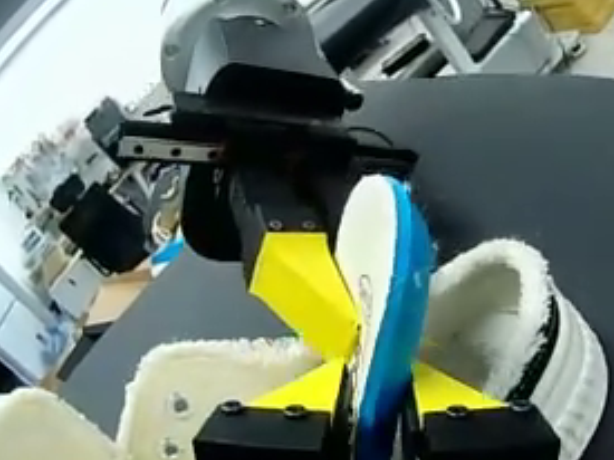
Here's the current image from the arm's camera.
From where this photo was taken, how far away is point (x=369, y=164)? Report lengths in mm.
Around 212 mm
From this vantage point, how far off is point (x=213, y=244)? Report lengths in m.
Around 0.241 m
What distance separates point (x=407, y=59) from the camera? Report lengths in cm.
Around 208.8 cm
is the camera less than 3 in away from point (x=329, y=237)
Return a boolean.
False
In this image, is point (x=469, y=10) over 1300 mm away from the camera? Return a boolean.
True
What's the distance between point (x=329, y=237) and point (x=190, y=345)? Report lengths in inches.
Around 2.3 in
